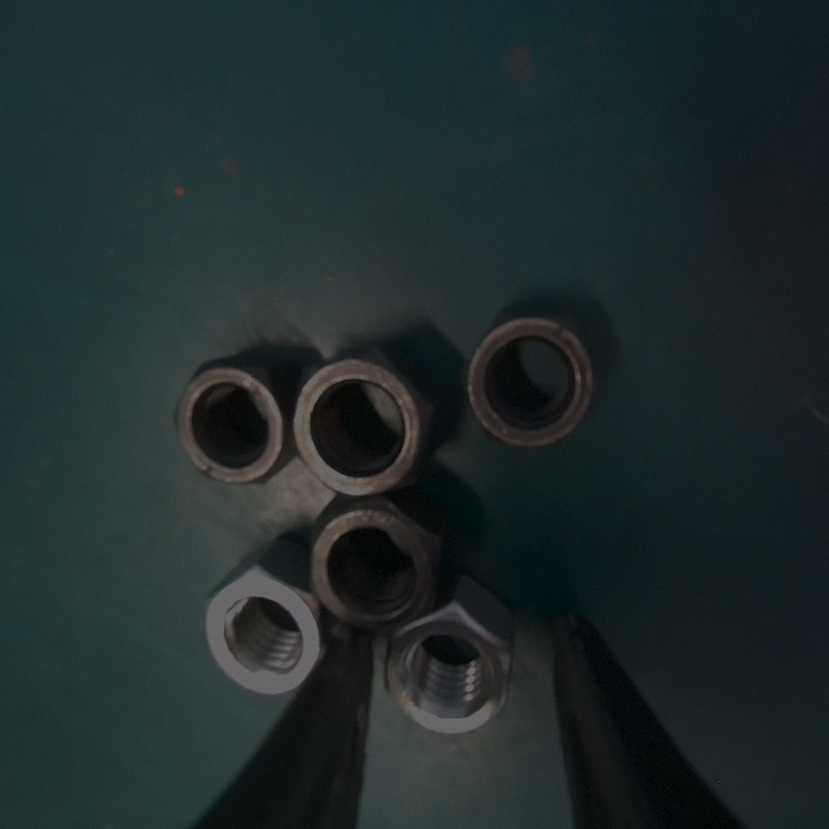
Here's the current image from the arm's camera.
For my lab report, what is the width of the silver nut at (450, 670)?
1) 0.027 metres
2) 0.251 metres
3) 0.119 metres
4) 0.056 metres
1)

